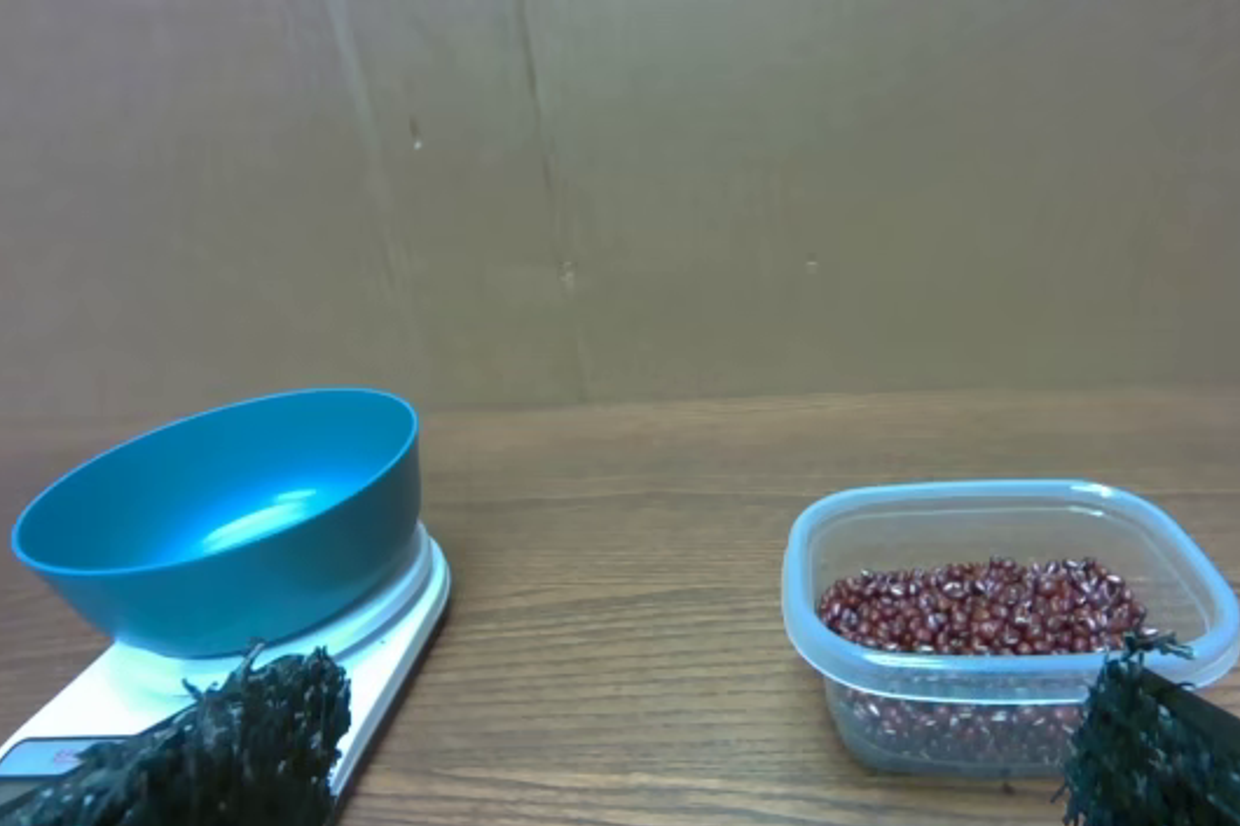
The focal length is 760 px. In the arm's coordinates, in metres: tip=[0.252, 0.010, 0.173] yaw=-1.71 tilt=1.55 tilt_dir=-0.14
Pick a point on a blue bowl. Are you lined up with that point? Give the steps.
Blue bowl: at (136, 541)
Spot straight below the gripper: below the image
Gap right in the image ~ -0.302 m
Gap up in the image ~ 0.241 m
Image right, in the arm's axes = (cos(yaw), sin(yaw)) = (cos(-1.71), sin(-1.71)) = (-0.139, -0.990)
Image up, in the arm's axes = (-sin(yaw), cos(yaw)) = (0.990, -0.139)
Move = gap right * image right + gap up * image up = -0.302 * (-0.139, -0.990) + 0.241 * (0.990, -0.139) = (0.281, 0.265) m
New position = tip + move = (0.252, 0.010) + (0.281, 0.265) = (0.533, 0.275) m
Distance to move = sqrt(0.281**2 + 0.265**2) = 0.386 m
Lined up (within 0.02 m)? 0.386 >= 0.02, so no
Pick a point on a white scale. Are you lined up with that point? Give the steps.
White scale: at (127, 691)
Spot straight below the gripper: below the image
Gap right in the image ~ -0.279 m
Gap up in the image ~ 0.179 m
Image right, in the arm's axes = (cos(yaw), sin(yaw)) = (cos(-1.71), sin(-1.71)) = (-0.139, -0.990)
Image up, in the arm's axes = (-sin(yaw), cos(yaw)) = (0.990, -0.139)
Move = gap right * image right + gap up * image up = -0.279 * (-0.139, -0.990) + 0.179 * (0.990, -0.139) = (0.216, 0.251) m
New position = tip + move = (0.252, 0.010) + (0.216, 0.251) = (0.468, 0.261) m
Distance to move = sqrt(0.216**2 + 0.251**2) = 0.331 m
Lined up (within 0.02 m)? 0.331 >= 0.02, so no
